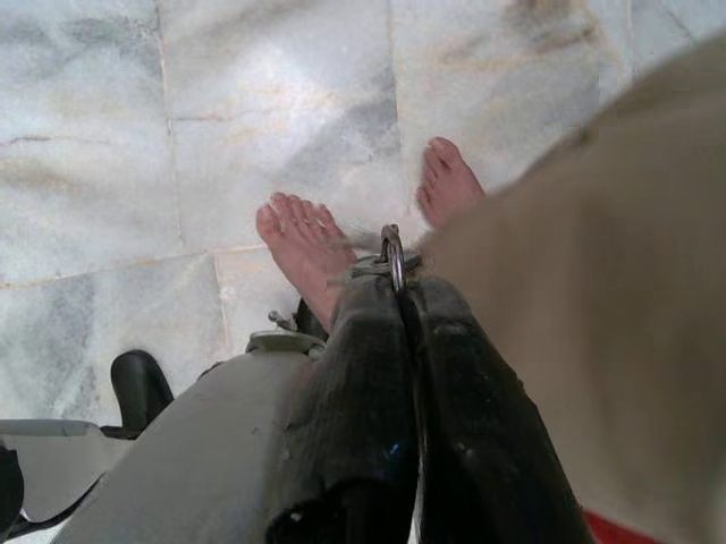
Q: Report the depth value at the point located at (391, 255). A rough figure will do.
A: 9 cm
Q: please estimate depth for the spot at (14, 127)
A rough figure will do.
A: 67 cm
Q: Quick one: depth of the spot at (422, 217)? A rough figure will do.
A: 65 cm
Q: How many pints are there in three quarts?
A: There are six pints in three quarts.
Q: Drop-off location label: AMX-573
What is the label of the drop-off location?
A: The drop-off location label is AMX-573.
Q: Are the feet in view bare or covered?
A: The feet are bare.
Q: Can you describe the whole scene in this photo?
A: The camera looks down past a dark gripper with two fingers that hold a small shiny metal item at their tips. Below are two human feet on a pale, grey-veined marble tile floor. A blurry beige shape fills much of the right side, and grey and black equipment is at the lower left.
